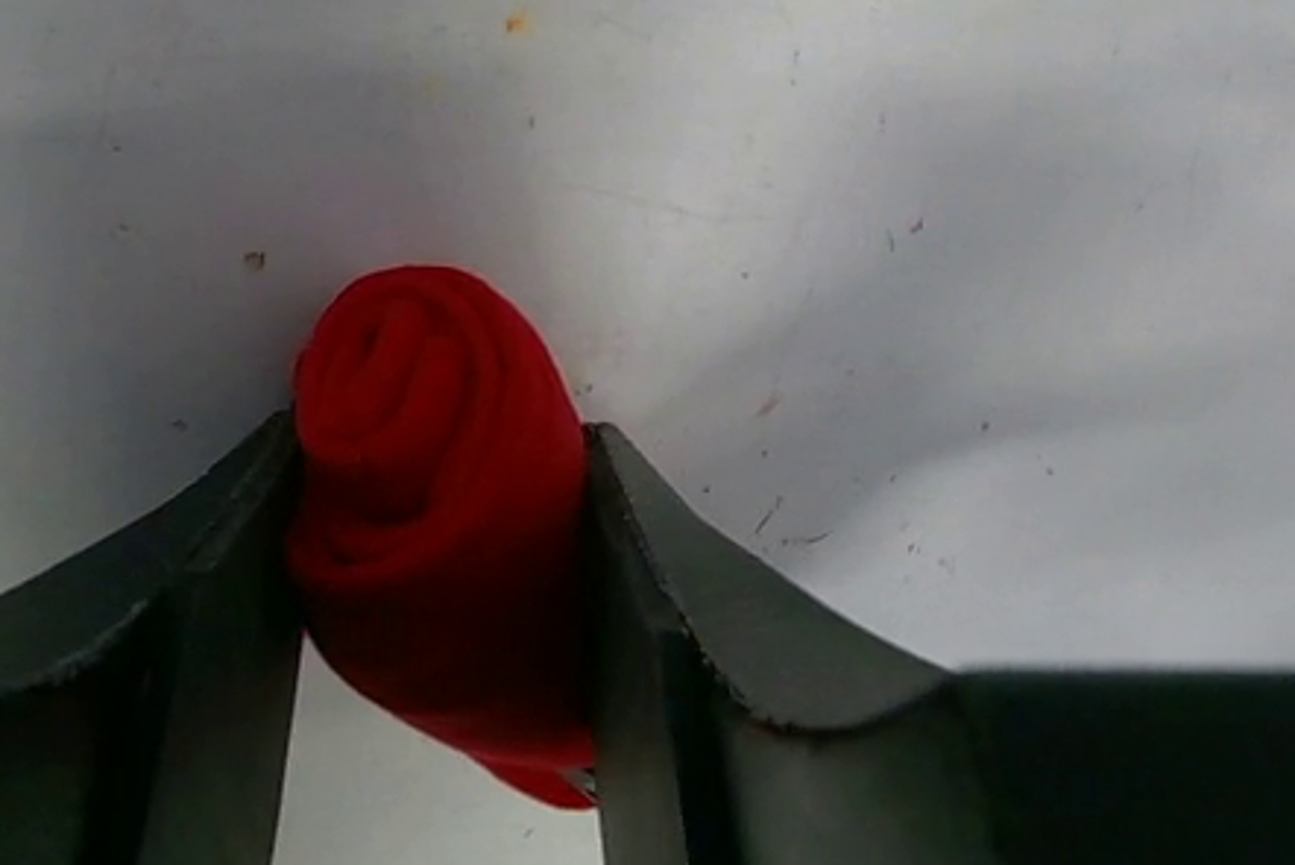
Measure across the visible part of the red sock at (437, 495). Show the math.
Actual span ≈ 5.6 cm
Edges: (431, 267), (444, 739)
Span in the image = √((444 − 431)² + (739 − 267)²) = 472 px
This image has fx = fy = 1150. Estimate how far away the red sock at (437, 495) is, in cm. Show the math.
Distance = focal length × actual span / span in the image = 1150 × 5.6 / 472 = 13.6 cm
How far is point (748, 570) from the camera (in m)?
0.095
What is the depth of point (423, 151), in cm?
14.4
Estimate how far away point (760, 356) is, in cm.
19.7
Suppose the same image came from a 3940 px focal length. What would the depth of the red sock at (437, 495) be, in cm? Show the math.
Distance = focal length × actual span / span in the image = 3940 × 5.6 / 472 = 46.7 cm
